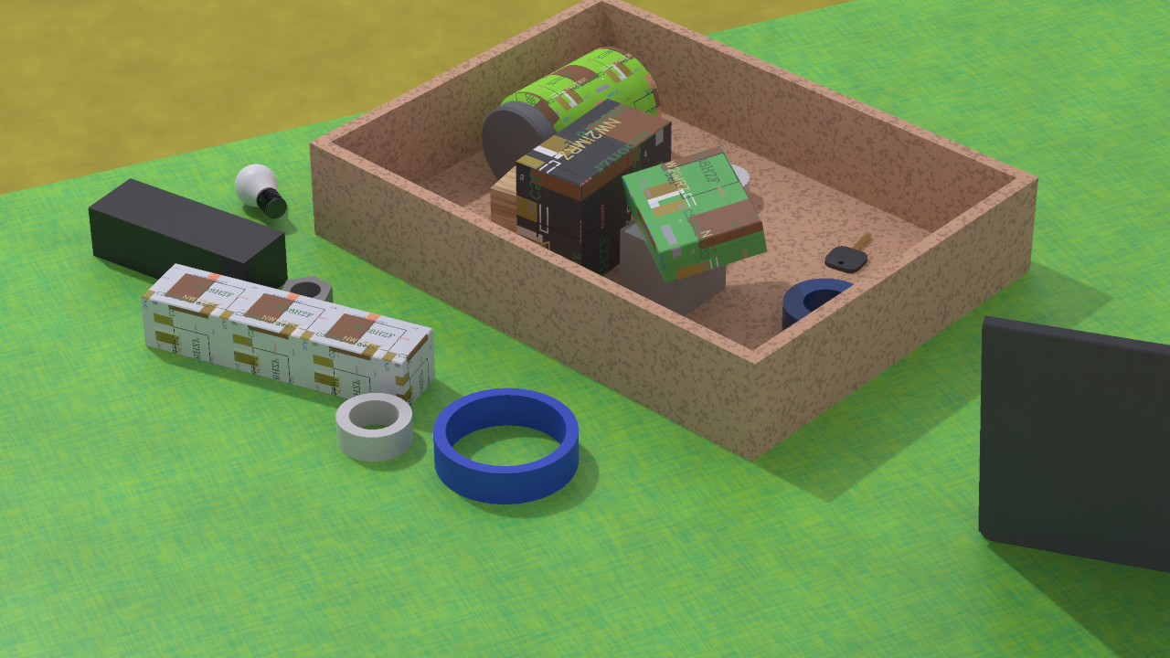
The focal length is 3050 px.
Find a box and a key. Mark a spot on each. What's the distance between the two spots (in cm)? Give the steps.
Box: pixel (286, 335), depth ≈ 197.7 cm
Key: pixel (848, 257), depth ≈ 211.3 cm
Difference in the image plane ≈ 38.0 cm
Depth difference = 211.3 - 197.7 = 13.6 cm
Total distance = √(difference in the image plane² + depth difference²) = √(38.0² + 13.6²) = 40.4 cm
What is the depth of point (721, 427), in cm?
193.3
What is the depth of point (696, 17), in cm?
369.4
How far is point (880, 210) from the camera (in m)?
2.170
